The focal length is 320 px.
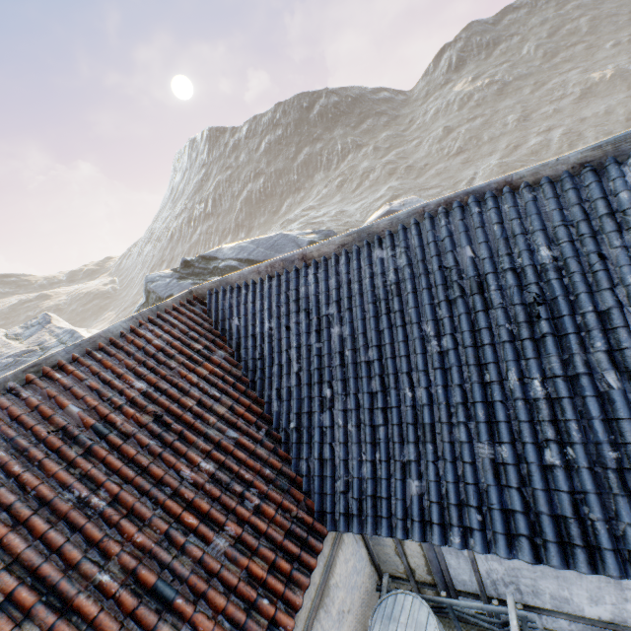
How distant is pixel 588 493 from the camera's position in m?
2.75

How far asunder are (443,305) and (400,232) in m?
1.22

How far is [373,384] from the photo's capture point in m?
4.11

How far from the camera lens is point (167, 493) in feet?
11.7

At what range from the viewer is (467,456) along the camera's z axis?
3.30 m

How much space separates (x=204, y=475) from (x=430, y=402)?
2.86 metres

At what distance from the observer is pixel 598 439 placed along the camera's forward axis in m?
2.82

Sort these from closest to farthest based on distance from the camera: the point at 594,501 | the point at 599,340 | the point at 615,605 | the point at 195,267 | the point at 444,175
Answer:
the point at 594,501 < the point at 599,340 < the point at 615,605 < the point at 195,267 < the point at 444,175

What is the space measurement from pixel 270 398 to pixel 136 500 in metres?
2.08

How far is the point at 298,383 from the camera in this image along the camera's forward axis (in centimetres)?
470

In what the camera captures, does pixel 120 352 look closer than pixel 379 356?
No

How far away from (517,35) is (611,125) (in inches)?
2536

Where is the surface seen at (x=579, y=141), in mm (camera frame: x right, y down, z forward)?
(32340, -21339, 38688)

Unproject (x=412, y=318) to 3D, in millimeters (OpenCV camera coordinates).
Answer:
(1232, 44, 4004)

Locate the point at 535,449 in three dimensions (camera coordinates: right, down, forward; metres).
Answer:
(2.12, 1.28, 3.03)

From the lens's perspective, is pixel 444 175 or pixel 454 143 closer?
pixel 444 175

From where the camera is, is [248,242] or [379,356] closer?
[379,356]

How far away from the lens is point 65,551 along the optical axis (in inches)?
113

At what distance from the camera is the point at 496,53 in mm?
78938

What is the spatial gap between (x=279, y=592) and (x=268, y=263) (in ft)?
14.5

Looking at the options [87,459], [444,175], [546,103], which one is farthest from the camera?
[546,103]

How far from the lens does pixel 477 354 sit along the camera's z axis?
11.6 feet

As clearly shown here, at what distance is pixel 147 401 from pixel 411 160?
225ft
